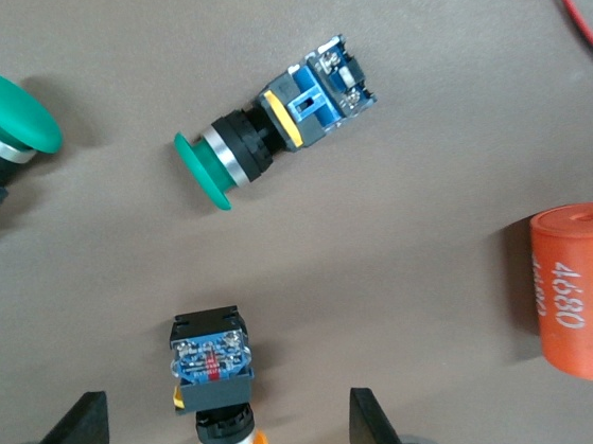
Compared with panning left, does panning the camera right carry less or more chance of the green-capped button at (6,109) blocking the middle of the view?
less
If a text caption were centered exactly between the green-capped button at (6,109) and the orange cylinder at (561,229), on which side of the caption would the orange cylinder at (561,229) be: left or right?
right
